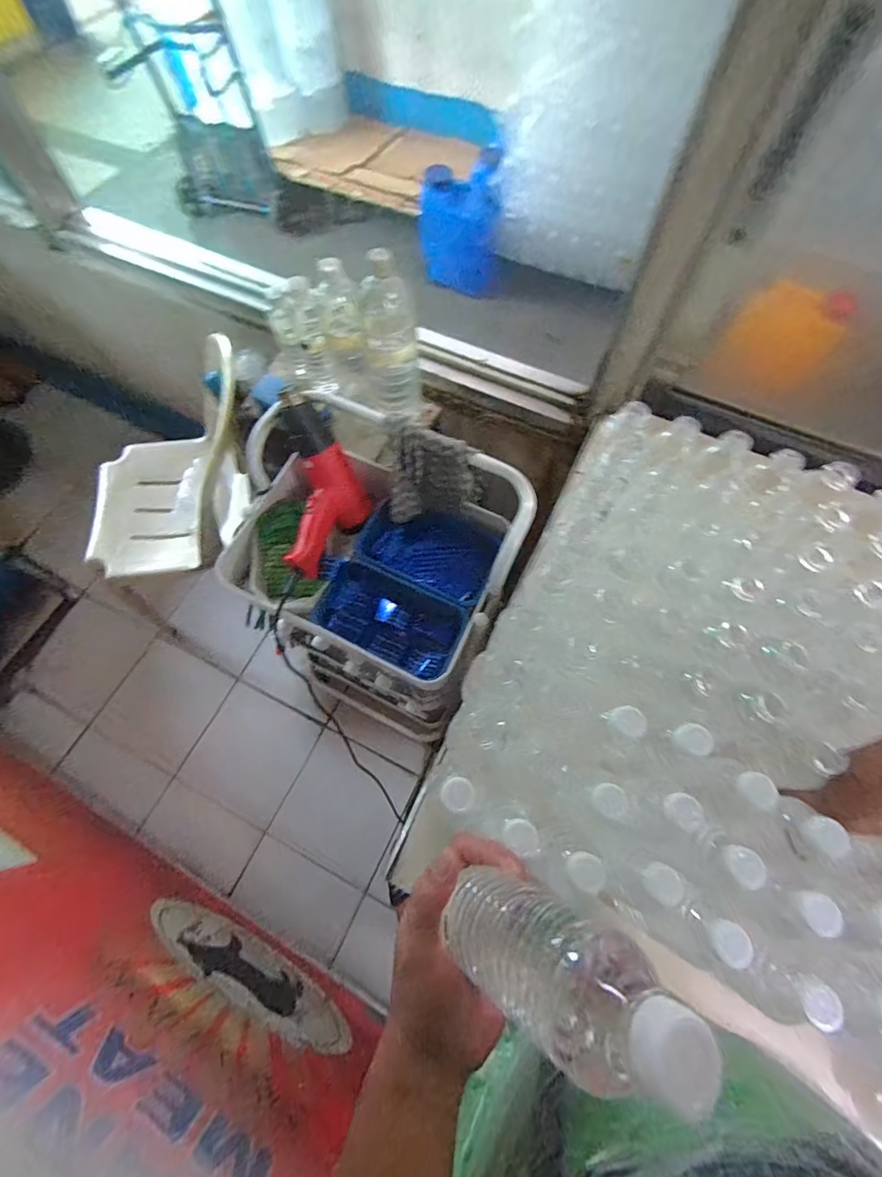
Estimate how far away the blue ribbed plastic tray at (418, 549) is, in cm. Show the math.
Endpoints: (370, 519), (488, 576)
True span ≈ 22.0 cm
Span in pixels = √((488 - 370)² + (576 - 519)²) = 131 px
Focal length ≈ 450 px
Depth = focal length × true span / span in pixels = 450 × 22.0 / 131 = 75.6 cm
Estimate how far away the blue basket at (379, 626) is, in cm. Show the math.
Endpoints: (326, 582), (456, 646)
True span ≈ 23.2 cm
Span in pixels = √((456 - 326)² + (646 - 582)²) = 145 px
Depth = focal length × true span / span in pixels = 450 × 23.2 / 145 = 72.0 cm
